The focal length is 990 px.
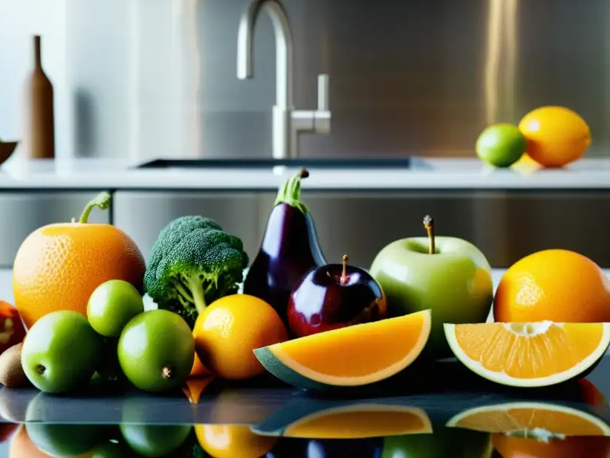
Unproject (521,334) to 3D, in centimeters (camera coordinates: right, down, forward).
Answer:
(17, 8, 76)

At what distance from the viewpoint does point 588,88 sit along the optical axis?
3.19 meters

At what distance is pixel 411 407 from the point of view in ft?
2.28

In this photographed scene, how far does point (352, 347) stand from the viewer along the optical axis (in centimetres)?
74

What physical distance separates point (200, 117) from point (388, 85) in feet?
2.03

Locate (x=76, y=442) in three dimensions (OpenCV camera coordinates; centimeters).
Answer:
(-14, 13, 61)

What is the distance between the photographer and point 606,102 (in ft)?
10.5

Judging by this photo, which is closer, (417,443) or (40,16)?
(417,443)

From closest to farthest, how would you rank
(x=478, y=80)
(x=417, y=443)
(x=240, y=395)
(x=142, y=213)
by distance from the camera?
(x=417, y=443) → (x=240, y=395) → (x=142, y=213) → (x=478, y=80)

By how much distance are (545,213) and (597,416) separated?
1.84 meters

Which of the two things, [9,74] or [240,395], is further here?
[9,74]

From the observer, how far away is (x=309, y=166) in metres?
3.15

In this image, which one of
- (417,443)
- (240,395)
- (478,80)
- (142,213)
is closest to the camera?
(417,443)

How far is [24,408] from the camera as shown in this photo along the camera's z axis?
70 centimetres

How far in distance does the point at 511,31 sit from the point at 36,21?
1537mm

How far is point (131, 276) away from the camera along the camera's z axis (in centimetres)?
85

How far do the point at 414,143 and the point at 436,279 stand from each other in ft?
7.92

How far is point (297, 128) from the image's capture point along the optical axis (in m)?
3.07

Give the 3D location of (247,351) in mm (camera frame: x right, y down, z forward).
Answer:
(-45, 95, 762)

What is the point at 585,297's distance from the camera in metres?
0.83

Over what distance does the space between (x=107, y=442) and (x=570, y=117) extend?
2.30 meters

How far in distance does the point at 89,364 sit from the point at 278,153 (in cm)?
232
